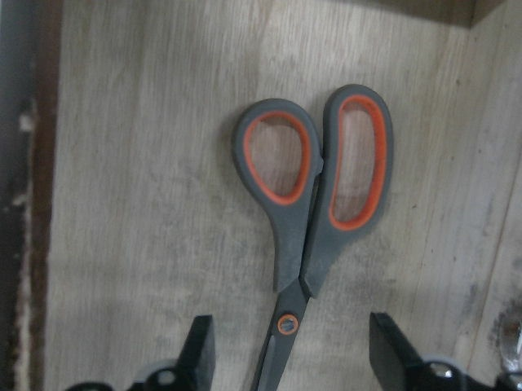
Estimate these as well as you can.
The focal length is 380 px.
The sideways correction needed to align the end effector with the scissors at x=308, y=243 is 0.4 inches to the right.
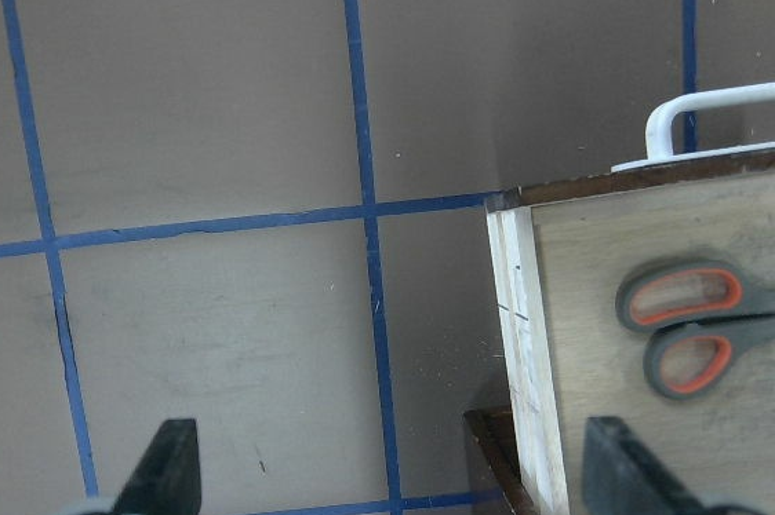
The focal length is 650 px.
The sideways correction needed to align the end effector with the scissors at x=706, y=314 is 7.4 inches to the right.
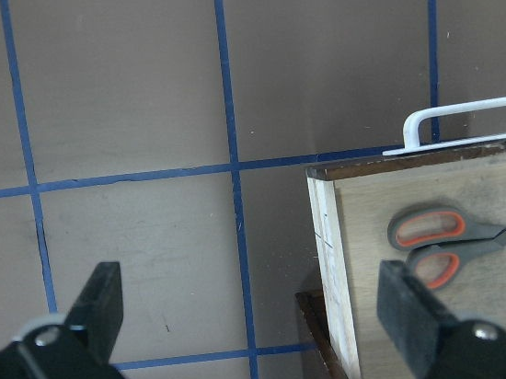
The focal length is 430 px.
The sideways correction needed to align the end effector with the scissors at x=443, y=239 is 7.5 inches to the right.
